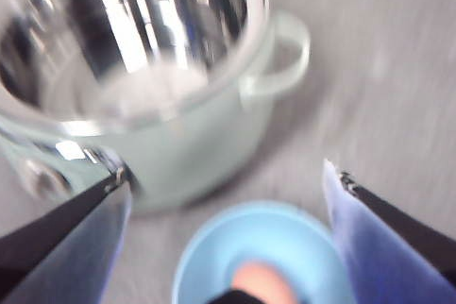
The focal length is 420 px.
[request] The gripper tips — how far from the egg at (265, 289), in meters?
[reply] Around 0.196 m.
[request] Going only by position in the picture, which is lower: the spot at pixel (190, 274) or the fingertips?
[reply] The spot at pixel (190, 274).
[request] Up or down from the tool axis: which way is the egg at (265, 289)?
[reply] Down.
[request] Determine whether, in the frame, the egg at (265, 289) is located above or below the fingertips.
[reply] Below.
